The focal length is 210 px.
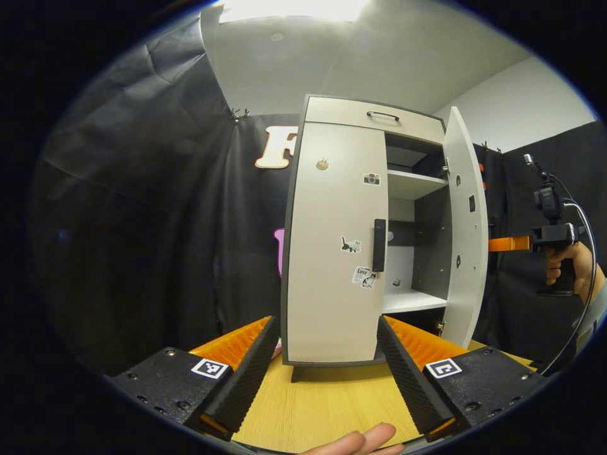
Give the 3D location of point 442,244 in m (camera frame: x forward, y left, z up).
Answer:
(0.557, -0.463, -0.065)

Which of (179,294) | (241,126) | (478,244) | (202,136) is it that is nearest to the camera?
(478,244)

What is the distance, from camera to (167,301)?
21.46 inches

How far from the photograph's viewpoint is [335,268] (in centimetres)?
48.3

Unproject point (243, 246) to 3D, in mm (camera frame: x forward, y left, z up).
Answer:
(958, 298, -105)

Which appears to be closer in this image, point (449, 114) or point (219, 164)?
point (219, 164)

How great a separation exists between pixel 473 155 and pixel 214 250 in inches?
44.25

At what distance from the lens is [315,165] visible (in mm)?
518

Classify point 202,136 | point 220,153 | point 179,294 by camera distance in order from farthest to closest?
point 220,153
point 202,136
point 179,294

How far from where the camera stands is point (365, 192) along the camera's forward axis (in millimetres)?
507

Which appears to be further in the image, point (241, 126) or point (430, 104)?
point (430, 104)

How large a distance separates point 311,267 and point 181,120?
0.702 m

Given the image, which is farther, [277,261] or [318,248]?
[277,261]

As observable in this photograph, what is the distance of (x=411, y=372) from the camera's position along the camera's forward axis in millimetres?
61

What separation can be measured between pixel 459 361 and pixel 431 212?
2.419ft

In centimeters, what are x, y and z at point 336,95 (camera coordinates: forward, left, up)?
(180.7, -31.5, 170.7)

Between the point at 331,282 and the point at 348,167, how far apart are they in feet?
1.132

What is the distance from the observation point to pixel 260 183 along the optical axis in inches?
38.85

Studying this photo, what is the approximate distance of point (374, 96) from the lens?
1.736m

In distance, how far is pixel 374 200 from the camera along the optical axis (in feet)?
1.651

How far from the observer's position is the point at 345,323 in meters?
0.466

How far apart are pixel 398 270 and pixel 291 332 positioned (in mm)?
554

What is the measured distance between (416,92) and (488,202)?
1.689 meters
